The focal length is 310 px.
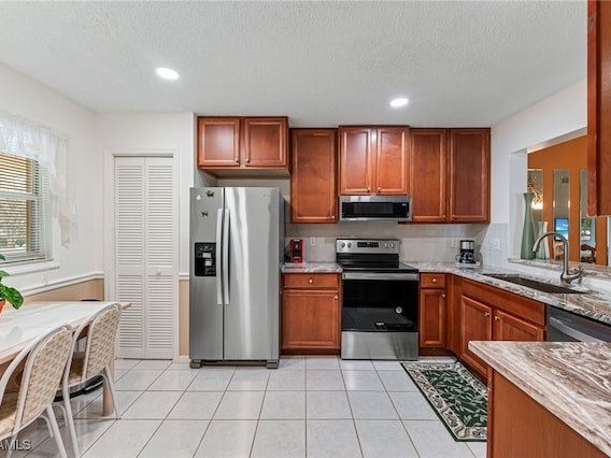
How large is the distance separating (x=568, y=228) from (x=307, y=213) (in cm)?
323

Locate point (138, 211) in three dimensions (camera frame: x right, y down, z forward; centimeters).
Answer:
(-168, -18, 307)

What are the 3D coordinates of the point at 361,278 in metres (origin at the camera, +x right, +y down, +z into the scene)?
(0.57, 0.50, 3.11)

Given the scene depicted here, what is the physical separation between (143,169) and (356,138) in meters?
2.24

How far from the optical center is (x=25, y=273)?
7.56 feet

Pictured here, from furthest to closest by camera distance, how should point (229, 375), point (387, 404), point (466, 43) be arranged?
point (229, 375), point (387, 404), point (466, 43)

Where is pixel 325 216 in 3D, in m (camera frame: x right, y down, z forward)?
(0.22, -0.14, 3.47)

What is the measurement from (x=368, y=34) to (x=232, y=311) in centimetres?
244

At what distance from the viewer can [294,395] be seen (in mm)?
2466

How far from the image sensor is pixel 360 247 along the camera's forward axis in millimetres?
3682

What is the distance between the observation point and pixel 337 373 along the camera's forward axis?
2.84 m

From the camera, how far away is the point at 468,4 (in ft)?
5.11

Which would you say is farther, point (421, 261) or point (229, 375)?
point (421, 261)

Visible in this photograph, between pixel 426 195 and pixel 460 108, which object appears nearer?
pixel 460 108

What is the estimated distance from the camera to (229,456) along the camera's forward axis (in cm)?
180

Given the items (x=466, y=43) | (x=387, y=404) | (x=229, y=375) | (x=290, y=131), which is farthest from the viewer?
(x=290, y=131)

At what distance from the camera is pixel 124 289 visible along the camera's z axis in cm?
308

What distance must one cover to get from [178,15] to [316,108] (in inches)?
57.9

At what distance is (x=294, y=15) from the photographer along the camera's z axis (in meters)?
1.62

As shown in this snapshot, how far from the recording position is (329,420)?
7.02ft

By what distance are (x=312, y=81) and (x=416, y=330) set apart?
100 inches

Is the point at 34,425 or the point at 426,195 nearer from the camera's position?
the point at 34,425

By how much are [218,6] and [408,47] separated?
3.70 feet
